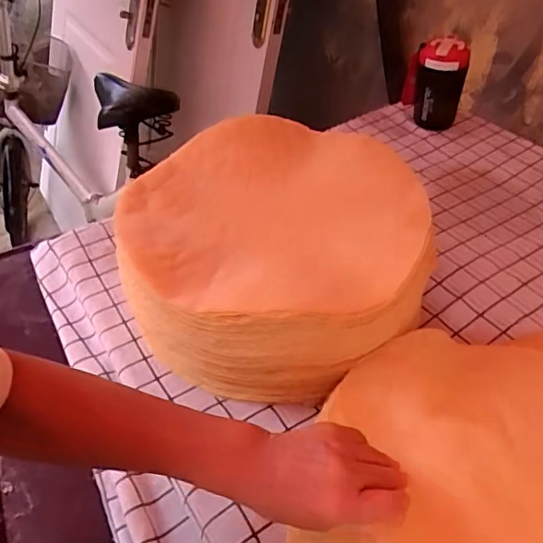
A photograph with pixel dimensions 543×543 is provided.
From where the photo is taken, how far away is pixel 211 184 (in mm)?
655

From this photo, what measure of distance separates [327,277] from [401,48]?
38.69 inches

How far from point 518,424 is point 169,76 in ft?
4.357

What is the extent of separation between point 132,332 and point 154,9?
3.268ft

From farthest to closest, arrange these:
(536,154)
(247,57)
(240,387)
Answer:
(247,57)
(536,154)
(240,387)

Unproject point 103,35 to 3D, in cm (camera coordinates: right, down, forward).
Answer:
(-48.0, -67.6, 144.5)

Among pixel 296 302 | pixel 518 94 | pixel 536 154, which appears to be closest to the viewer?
pixel 296 302

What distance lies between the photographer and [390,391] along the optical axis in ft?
1.632

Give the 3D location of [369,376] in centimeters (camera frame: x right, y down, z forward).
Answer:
(9.7, 10.4, 51.5)

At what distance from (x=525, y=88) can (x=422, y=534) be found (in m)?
0.881

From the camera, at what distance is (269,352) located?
19.60 inches

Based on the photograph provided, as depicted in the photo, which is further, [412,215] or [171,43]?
[171,43]

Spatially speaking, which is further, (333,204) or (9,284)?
(9,284)

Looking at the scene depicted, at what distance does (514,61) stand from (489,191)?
366mm

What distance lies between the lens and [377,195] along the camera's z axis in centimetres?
61.7

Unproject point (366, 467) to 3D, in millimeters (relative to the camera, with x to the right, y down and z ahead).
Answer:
(70, 144, 385)

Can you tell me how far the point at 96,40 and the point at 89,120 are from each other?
33.9 centimetres

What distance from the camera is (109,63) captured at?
1.489 meters

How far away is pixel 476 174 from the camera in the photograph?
85.5 cm

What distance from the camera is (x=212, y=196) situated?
25.22 inches

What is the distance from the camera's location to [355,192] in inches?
24.82

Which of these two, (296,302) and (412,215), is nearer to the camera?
(296,302)

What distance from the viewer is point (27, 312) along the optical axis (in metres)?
0.726
